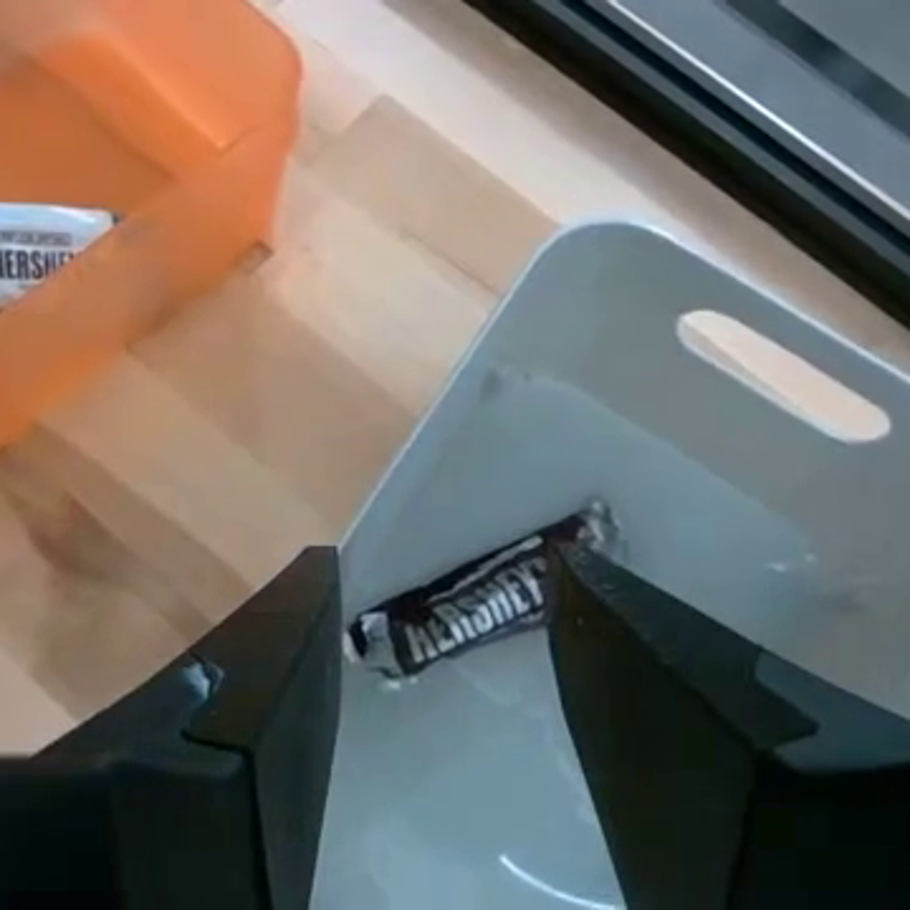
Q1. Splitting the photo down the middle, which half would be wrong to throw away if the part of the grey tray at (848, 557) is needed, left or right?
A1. right

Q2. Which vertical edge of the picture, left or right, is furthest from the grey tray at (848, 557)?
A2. left

